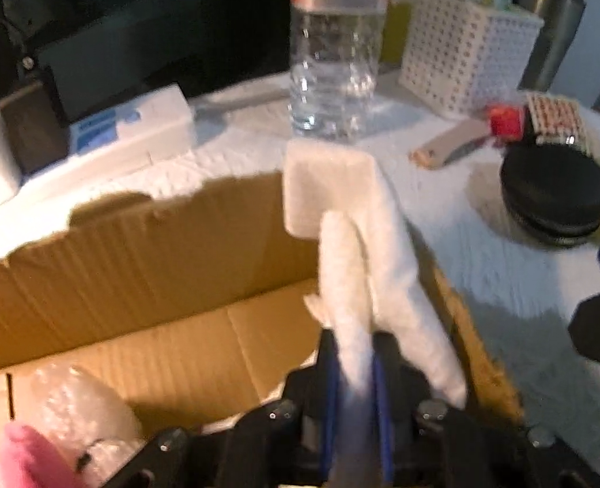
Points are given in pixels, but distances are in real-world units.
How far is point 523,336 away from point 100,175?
0.958 ft

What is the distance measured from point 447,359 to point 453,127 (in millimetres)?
234

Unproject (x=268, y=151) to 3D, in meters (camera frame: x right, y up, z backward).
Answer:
(-0.024, 0.068, -0.254)

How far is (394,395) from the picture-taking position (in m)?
0.081

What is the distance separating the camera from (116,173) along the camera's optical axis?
9.13 inches

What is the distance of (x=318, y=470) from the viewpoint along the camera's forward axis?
0.217 feet

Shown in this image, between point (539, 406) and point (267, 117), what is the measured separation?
282 millimetres

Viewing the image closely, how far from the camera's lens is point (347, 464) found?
0.280 ft

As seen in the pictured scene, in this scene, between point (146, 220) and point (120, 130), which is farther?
point (120, 130)

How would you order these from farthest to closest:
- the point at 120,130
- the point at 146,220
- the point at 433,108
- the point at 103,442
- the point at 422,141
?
1. the point at 433,108
2. the point at 422,141
3. the point at 120,130
4. the point at 146,220
5. the point at 103,442

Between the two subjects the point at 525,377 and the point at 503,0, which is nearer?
the point at 525,377

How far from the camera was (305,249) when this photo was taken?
16.1 centimetres

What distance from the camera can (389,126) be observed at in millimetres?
277

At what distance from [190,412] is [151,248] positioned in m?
0.071

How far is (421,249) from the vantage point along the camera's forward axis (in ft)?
0.359

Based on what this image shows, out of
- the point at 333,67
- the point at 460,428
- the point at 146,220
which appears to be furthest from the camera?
the point at 333,67

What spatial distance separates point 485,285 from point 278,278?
0.115 meters

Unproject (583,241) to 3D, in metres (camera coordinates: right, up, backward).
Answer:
(0.189, 0.003, -0.181)

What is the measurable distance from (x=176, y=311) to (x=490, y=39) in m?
0.297

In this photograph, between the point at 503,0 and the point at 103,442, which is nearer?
the point at 103,442

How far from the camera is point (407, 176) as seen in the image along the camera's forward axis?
23.7 centimetres

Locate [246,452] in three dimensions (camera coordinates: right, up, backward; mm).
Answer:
(-12, -43, -64)

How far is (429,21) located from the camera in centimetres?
25.8
